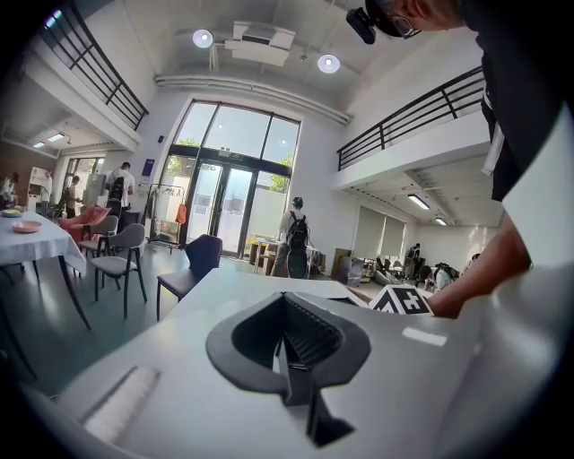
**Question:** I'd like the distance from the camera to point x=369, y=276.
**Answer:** Close to 4.19 meters.

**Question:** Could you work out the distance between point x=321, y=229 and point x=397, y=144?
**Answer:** That's roughly 2.75 meters.

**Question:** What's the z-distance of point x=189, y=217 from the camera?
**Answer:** The camera is 3.12 meters from point x=189, y=217.

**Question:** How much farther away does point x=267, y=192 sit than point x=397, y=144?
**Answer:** By about 1.84 meters.

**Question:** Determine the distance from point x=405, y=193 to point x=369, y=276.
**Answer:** I'd say 2.99 meters.

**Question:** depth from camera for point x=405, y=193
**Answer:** Around 3.09 meters.

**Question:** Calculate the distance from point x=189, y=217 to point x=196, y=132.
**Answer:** That's roughly 2.47 meters.

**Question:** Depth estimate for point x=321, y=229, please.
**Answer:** Roughly 3.86 meters.

